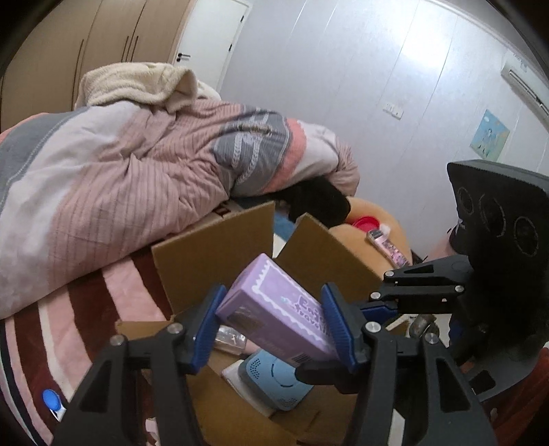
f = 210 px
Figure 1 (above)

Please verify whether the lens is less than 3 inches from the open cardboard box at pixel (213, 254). no
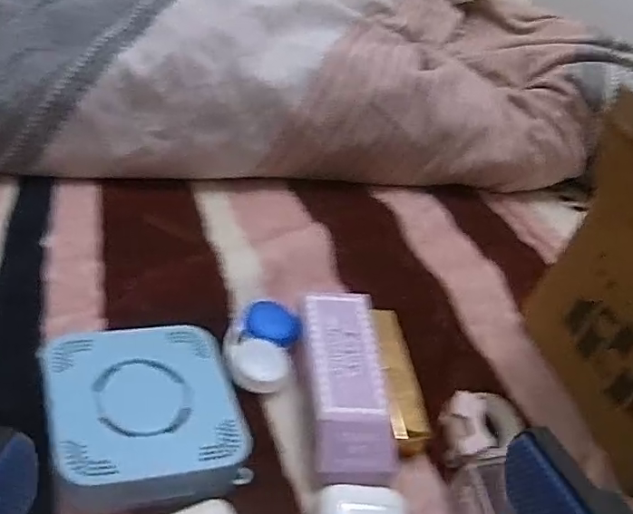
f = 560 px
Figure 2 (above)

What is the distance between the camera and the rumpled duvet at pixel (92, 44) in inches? 14.8
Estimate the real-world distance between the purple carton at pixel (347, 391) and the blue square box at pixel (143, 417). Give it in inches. 3.8
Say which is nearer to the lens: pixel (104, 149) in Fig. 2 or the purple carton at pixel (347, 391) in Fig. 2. purple carton at pixel (347, 391) in Fig. 2
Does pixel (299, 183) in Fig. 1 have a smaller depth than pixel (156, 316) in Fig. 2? no
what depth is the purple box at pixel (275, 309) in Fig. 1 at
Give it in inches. 3.4
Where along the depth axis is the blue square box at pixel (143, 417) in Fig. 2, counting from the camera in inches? 8.4
